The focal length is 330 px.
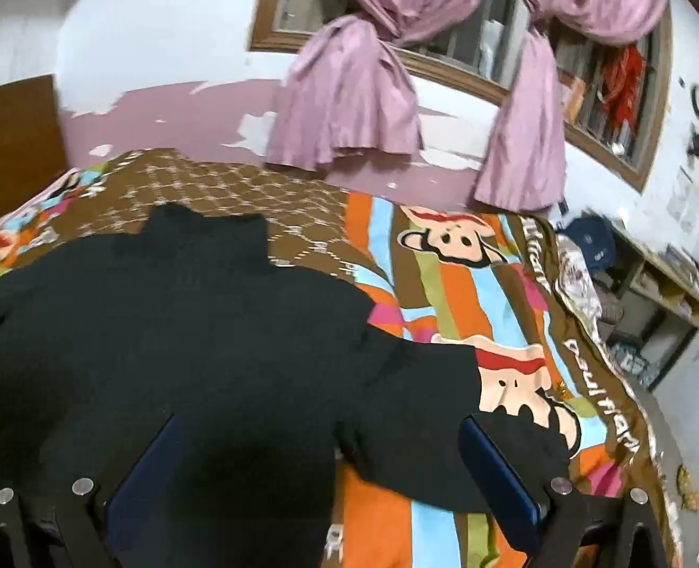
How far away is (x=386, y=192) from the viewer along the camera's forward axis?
1.165 metres

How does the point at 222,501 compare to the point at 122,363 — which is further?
the point at 122,363

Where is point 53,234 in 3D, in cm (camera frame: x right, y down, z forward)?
(-69.8, -14.9, 53.2)

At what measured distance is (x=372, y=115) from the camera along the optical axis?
0.938 metres

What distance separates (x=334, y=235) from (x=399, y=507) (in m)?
0.472

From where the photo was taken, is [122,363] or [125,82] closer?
[122,363]

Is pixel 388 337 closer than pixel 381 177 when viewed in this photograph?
Yes

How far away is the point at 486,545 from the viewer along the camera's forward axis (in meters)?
0.263

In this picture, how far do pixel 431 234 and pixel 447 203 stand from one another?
329 millimetres

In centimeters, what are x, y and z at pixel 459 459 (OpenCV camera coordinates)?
(11.7, 17.4, 28.5)

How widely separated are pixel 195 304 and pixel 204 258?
4.51 inches

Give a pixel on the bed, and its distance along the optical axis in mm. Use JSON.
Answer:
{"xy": [438, 527], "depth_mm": 248}

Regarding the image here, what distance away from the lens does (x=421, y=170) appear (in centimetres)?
111.8

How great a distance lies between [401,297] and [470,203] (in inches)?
28.66

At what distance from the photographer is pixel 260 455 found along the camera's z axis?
0.231 metres

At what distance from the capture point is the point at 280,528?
18.9 cm

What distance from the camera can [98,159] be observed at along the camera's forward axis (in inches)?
39.15

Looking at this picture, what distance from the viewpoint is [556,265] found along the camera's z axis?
92.6 cm
